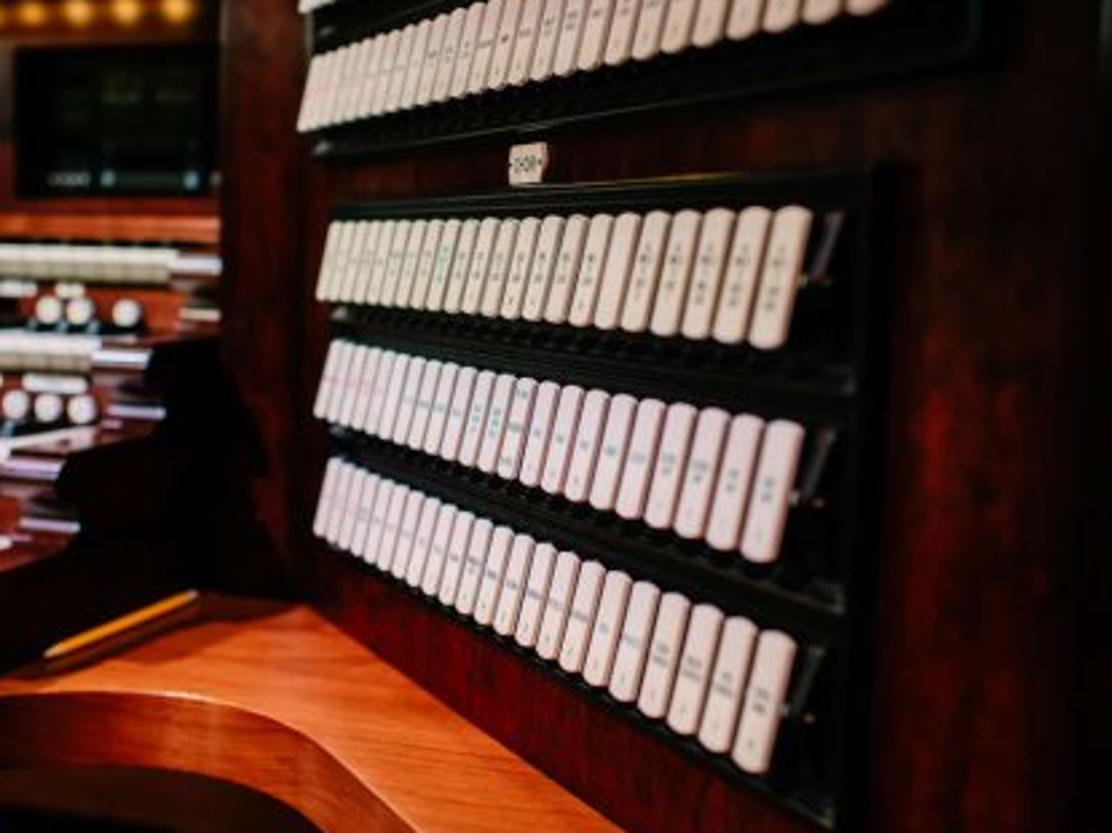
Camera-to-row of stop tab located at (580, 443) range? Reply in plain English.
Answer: The scene depth at the row of stop tab located at (580, 443) is 106.1 centimetres.
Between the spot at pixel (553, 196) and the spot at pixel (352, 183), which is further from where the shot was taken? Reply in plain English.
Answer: Of the spot at pixel (352, 183) and the spot at pixel (553, 196), the camera is farther from the spot at pixel (352, 183).
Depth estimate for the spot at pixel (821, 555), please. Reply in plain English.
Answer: The distance between the lens and the spot at pixel (821, 555) is 90.6 centimetres.
